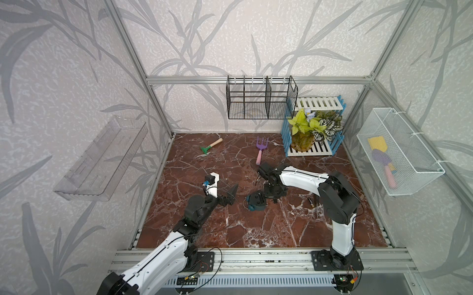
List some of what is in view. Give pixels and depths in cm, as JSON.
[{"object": "teal alarm clock", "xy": [256, 201], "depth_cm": 86.9}, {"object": "glass vase with plants", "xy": [308, 126], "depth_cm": 93.9}, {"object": "yellow sponge", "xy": [381, 146], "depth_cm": 88.3}, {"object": "black base cable", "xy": [216, 248], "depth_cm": 72.1}, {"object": "green rake wooden handle", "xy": [206, 149], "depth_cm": 114.3}, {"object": "blue white slatted crate shelf", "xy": [329, 148], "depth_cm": 112.4}]
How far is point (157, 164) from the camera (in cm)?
111.3
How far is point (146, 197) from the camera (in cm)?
98.9
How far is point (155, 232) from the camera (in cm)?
83.5
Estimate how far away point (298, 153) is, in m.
1.10
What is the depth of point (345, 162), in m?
1.08
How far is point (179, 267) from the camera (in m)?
0.60
